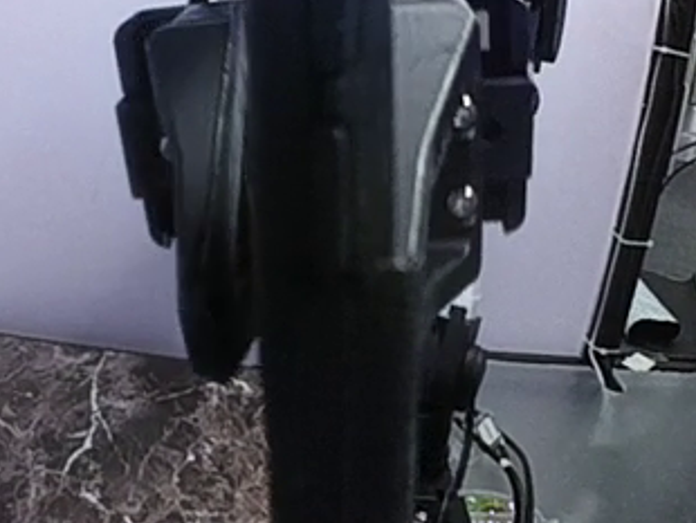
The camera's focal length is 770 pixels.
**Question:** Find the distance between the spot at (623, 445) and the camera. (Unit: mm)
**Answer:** 687 mm.

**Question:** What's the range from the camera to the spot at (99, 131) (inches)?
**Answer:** 29 in.

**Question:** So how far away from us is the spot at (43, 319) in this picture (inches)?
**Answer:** 32 in.

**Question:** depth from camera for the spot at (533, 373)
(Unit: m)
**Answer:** 0.81 m.

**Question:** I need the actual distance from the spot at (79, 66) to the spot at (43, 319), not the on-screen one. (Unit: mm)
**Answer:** 283 mm.

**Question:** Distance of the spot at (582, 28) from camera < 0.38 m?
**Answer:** No.

